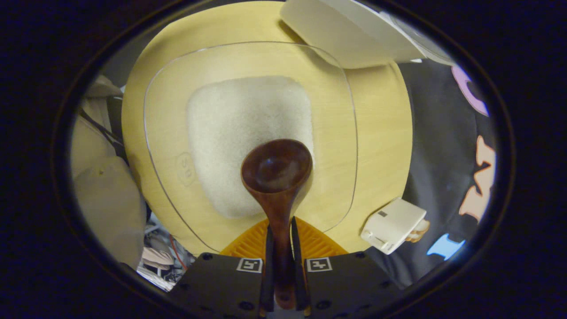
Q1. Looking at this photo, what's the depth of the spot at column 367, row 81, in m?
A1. around 0.229 meters

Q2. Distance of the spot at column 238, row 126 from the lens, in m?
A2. around 0.162 meters

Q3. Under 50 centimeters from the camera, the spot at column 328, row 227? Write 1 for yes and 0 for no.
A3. 1

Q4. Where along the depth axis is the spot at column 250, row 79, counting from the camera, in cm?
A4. around 15.3 centimeters

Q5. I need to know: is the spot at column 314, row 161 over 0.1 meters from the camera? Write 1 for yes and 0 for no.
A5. 1

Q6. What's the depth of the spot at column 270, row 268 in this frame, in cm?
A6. around 6.2 centimeters

